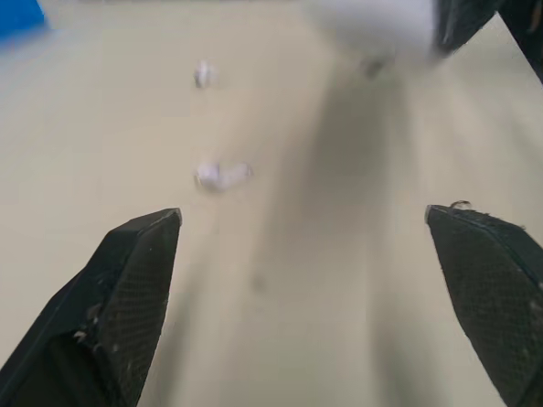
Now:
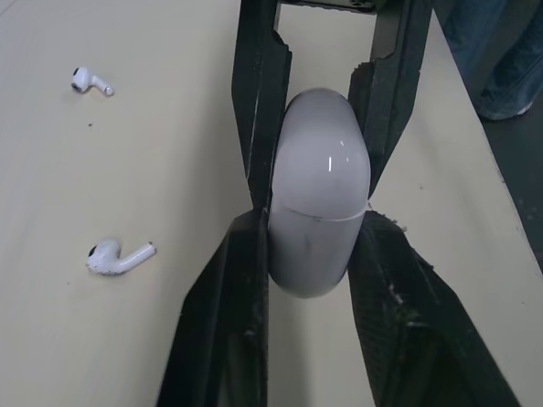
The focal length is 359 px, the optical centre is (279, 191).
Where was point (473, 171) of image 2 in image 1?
out of view
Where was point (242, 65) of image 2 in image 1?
moved
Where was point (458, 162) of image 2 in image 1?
[534, 154]
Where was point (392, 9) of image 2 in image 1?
out of view
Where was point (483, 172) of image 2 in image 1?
out of view
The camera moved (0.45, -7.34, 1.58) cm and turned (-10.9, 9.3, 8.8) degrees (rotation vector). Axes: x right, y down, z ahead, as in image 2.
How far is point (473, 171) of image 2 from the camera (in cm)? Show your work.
In image 1: out of view, so can't triangulate
Depth by eye ≈ 22.6 cm
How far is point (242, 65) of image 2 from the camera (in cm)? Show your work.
In image 1: it moved, so can't triangulate
Depth by eye ≈ 8.9 cm
